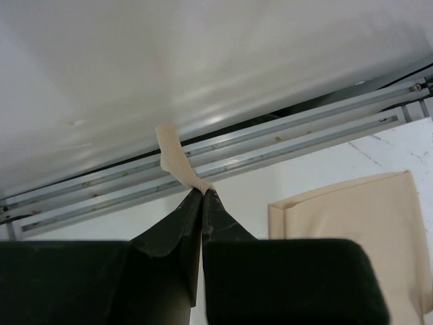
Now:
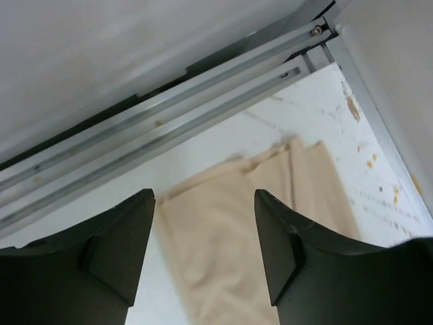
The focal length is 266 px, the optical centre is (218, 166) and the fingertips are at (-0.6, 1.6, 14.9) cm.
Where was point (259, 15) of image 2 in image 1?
[370, 71]
